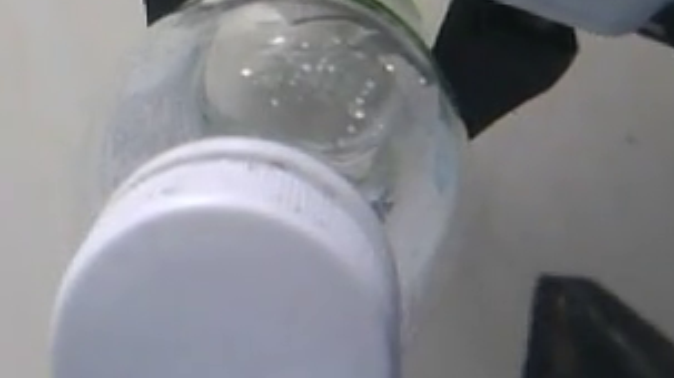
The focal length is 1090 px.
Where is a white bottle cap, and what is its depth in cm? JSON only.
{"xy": [228, 321], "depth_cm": 11.7}
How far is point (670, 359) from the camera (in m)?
0.098
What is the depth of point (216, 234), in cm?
11.7
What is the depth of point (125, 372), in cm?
12.0
